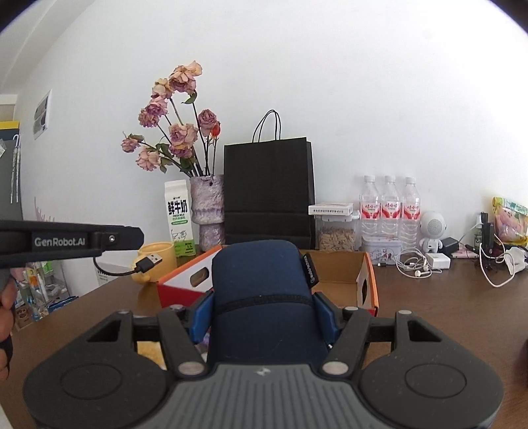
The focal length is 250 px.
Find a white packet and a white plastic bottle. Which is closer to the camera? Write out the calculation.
White packet: pixel (177, 194), depth ≈ 69.2 cm
White plastic bottle: pixel (391, 201), depth ≈ 61.3 cm
Compare the depths: 61.3 < 69.2
Closer: white plastic bottle
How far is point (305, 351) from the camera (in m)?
0.098
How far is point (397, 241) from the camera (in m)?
0.562
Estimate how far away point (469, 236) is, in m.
0.570
